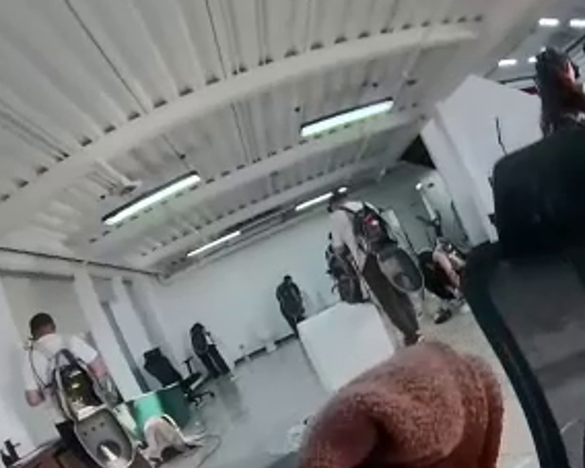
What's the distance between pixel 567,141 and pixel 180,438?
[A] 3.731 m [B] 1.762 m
[A] 3.731 m
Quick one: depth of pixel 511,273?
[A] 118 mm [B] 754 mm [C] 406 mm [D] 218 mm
[C] 406 mm
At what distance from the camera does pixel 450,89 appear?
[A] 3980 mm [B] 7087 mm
[A] 3980 mm
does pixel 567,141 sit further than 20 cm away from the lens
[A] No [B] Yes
[B] Yes
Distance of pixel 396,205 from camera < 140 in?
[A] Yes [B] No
[B] No
